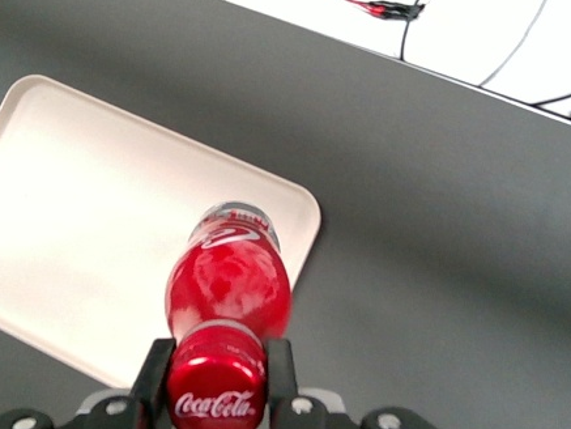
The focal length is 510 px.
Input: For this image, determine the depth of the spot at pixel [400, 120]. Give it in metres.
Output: Depth: 0.552 metres.
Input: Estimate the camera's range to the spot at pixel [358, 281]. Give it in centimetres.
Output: Maybe 53.5 centimetres.
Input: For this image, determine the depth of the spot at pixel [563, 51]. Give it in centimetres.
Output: About 56.7 centimetres.
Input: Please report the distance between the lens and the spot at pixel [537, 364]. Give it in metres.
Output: Somewhere near 0.529 metres.
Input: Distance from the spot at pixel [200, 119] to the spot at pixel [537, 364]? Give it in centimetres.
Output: approx 43.1 centimetres
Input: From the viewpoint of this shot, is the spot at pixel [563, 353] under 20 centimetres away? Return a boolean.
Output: False
